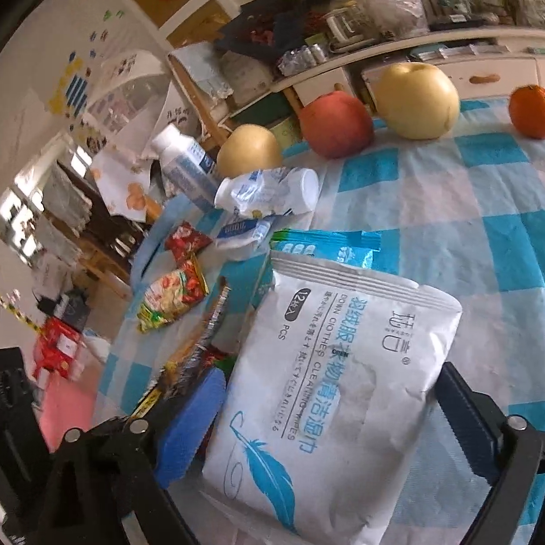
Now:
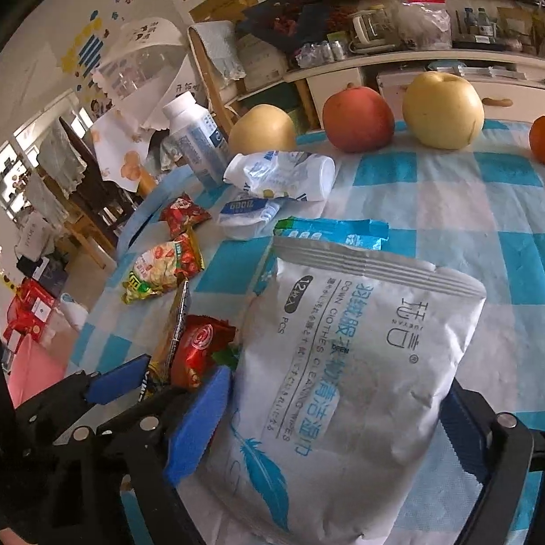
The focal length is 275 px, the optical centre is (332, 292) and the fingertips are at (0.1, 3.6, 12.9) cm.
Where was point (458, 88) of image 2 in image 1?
[426, 76]
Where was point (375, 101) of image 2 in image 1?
[349, 104]
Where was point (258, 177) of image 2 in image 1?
[246, 199]
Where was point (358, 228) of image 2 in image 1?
[350, 239]
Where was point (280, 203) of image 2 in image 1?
[271, 220]
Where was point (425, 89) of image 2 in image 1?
[394, 83]
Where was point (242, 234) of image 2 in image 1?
[239, 254]
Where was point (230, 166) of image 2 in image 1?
[219, 192]
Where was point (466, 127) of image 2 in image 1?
[440, 114]
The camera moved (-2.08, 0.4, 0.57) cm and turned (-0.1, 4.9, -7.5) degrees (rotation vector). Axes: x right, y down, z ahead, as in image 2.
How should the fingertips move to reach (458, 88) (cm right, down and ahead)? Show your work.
Match in image 1: (426, 76)
Lens distortion: too large to triangulate
Depth by eye ≈ 16.9 cm
Right of the camera ≈ 10.9 cm
Down from the camera ≈ -17.6 cm
From the fingertips = (right, down, depth) - fingertips = (10.9, -17.6, 16.9) - (0.1, 3.6, 12.9) = (10.8, -21.2, 4.0) cm
Would the fingertips close on that exact spot? no
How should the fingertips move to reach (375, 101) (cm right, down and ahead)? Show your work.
Match in image 1: (349, 104)
Lens distortion: too large to triangulate
Depth by eye ≈ 21.4 cm
Right of the camera ≈ 4.2 cm
Down from the camera ≈ -18.3 cm
From the fingertips = (right, down, depth) - fingertips = (4.2, -18.3, 21.4) - (0.1, 3.6, 12.9) = (4.1, -21.9, 8.5) cm
Would the fingertips close on that exact spot? no
